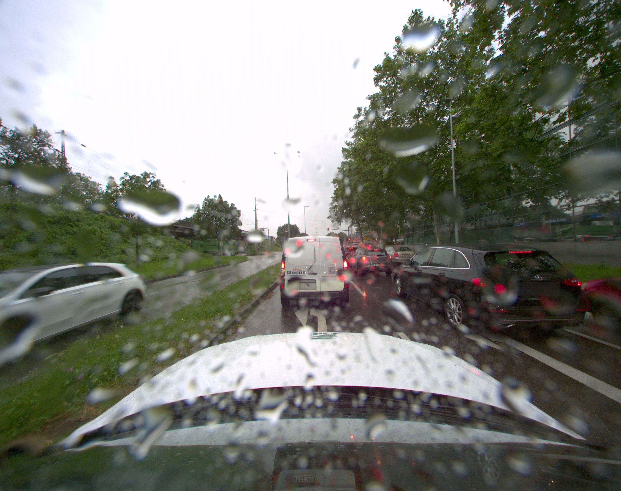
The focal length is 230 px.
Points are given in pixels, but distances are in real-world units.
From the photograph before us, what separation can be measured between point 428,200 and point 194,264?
836 inches

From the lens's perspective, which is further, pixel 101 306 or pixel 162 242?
pixel 162 242

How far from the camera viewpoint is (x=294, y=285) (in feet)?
18.2

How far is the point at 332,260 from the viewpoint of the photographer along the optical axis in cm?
562

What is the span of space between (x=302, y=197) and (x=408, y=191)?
17282 millimetres

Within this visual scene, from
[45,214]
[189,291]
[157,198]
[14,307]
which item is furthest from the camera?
[45,214]

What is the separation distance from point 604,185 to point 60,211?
5310 cm

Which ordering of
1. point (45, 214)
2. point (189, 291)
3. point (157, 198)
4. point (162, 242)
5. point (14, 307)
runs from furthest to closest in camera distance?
point (162, 242) → point (45, 214) → point (157, 198) → point (189, 291) → point (14, 307)

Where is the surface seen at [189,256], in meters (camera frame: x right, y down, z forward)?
(-15.83, 1.52, 29.29)

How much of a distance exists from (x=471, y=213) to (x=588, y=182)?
592 inches

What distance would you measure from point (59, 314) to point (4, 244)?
18.9m

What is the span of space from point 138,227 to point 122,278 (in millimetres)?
14100

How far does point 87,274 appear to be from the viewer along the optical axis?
492cm

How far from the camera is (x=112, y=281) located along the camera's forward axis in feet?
17.7

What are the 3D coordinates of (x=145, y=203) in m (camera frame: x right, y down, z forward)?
(-12.34, -2.91, 16.92)

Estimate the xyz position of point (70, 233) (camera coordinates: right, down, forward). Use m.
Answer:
(-21.67, -0.92, 20.62)

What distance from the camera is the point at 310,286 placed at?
555 cm

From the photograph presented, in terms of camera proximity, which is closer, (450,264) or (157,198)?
(450,264)

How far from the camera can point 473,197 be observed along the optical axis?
1559 centimetres

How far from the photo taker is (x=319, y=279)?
18.3 ft

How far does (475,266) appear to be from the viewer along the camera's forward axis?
3.88 metres

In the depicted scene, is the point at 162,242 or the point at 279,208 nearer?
the point at 279,208

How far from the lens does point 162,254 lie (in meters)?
24.9
